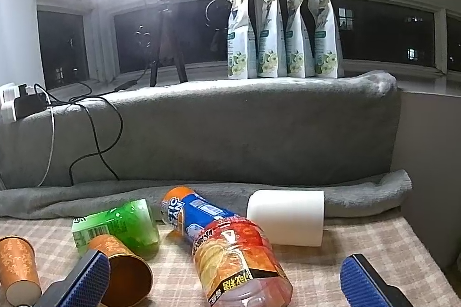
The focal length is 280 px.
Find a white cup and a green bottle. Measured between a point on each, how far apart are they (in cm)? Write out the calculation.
White cup: pixel (287, 217), depth ≈ 34.1 cm
Green bottle: pixel (117, 229), depth ≈ 36.0 cm
Offset across the image ≈ 22.6 cm
Depth offset = 36.0 - 34.1 = 1.9 cm
Total distance = √(offset across the image² + depth offset²) = √(22.6² + 1.9²) = 22.7 cm
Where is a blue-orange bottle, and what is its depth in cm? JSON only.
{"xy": [196, 213], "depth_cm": 35.6}
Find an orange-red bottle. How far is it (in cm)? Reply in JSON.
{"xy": [240, 274], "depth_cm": 23.0}
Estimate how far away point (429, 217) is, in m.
0.476
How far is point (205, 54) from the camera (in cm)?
115.6
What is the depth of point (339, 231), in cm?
38.5
